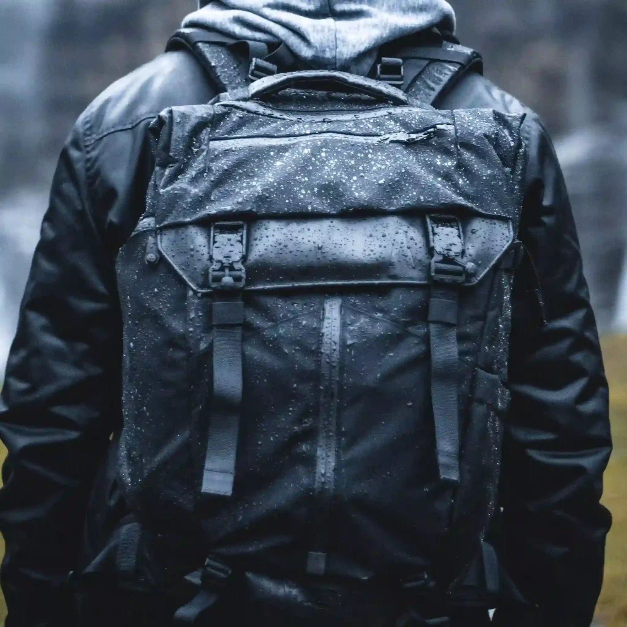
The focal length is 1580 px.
> So how far away from us is the vertical zipper at (325, 436) in this picture? No need to be exact.
1.4 m
> Depth of the plastic buckle at (447, 250) from the viewer? No need to be exact.
1.4 m
> Estimate how far the black backpack at (319, 320) lies from the webbing strap at (445, 337) in the physical scene. No need to be exact.
0.1 m
> how far is it the plastic buckle at (447, 250) to the vertical zipper at (325, 436)
No need to be exact.
0.2 m
> Is the backpack flap more in the foreground than pixel (528, 375)? Answer yes or no.
yes
> distance from camera to the webbing strap at (445, 337)? No need to be exact.
1.4 m
> depth from camera for the black backpack at (319, 320)
No need to be exact.
1.4 m
